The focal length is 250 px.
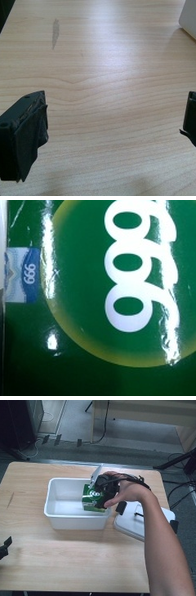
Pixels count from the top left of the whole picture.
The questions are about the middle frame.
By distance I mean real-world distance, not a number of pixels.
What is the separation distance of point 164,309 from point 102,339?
2.0cm

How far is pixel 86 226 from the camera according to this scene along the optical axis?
2.89 inches

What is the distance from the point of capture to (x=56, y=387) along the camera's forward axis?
7.5cm

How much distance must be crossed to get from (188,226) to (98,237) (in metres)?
0.027

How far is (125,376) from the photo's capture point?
74 millimetres

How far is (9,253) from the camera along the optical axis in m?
0.074

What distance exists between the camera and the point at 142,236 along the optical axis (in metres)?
0.073

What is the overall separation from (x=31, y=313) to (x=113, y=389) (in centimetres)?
3.3

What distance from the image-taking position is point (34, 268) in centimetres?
7.4

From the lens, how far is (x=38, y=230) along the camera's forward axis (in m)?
0.074

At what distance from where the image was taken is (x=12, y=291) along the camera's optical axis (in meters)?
0.075

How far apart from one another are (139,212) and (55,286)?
0.033 m

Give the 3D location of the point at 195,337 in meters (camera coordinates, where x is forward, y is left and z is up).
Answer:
(0.073, -0.029, -0.012)

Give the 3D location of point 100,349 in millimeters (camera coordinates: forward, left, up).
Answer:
(74, -1, -15)

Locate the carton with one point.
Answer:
[134, 277]
